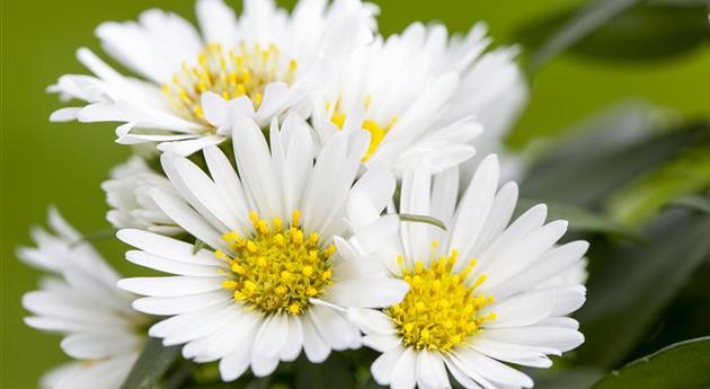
How far should the jaws open to grab the white daisy flower at pixel x=265, y=250?
A) 1.1 in
B) 0.6 in
A)
Check the length of the yellow disc floret at pixel x=227, y=77.
A) 1.0 in
B) 0.6 in
B)
Depth of the white daisy flower at pixel x=265, y=250 from the viewer?
A) 5.7 in
B) 11.2 in
C) 22.4 in
D) 44.5 in
A)
